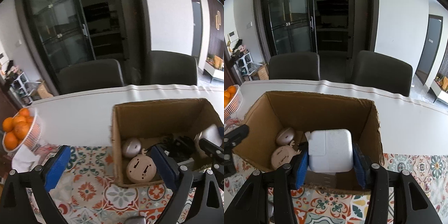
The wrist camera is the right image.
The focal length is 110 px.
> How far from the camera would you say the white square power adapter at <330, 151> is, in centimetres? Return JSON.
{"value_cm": 9.6}
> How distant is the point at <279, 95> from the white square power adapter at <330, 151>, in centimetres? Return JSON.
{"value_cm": 17.2}
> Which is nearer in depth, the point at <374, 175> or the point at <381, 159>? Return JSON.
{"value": "point at <374, 175>"}
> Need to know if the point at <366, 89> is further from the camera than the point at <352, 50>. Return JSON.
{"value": false}
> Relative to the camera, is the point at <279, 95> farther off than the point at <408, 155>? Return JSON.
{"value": false}
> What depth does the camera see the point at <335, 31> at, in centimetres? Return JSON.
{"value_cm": 235.1}
